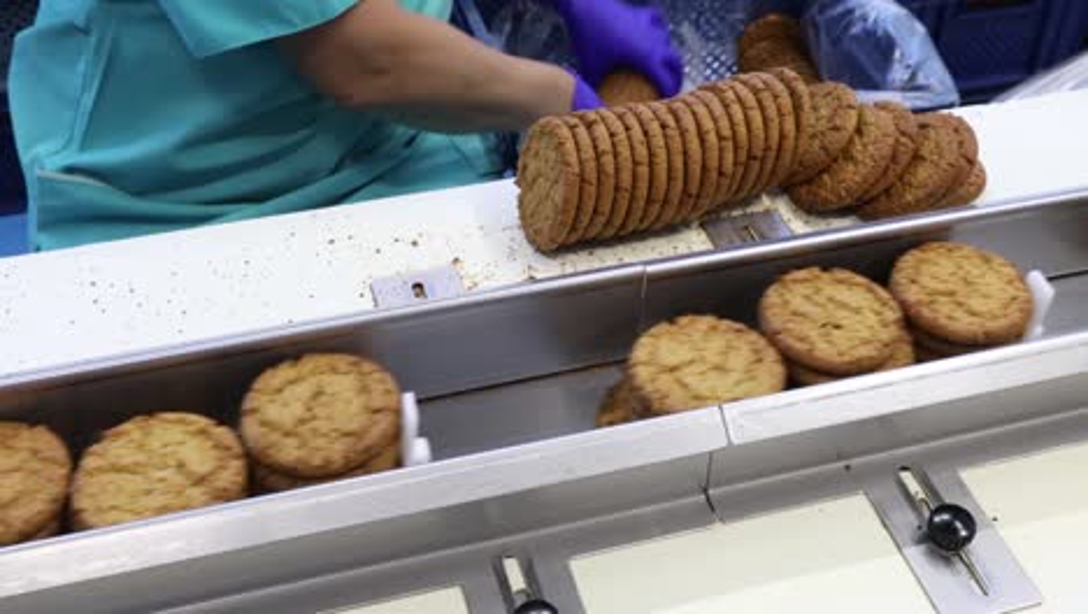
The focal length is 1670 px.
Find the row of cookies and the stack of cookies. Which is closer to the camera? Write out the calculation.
Row of cookies: at (826, 331), depth ≈ 75.9 cm
Stack of cookies: at (661, 159), depth ≈ 83.5 cm
Comparison: 75.9 < 83.5
Closer to the camera: row of cookies
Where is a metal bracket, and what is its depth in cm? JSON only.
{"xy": [417, 287], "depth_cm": 85.6}
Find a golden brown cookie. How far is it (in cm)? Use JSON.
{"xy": [156, 470], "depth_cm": 70.0}
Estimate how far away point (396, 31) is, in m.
0.895
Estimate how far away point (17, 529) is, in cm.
68.1
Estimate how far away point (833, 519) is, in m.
0.743
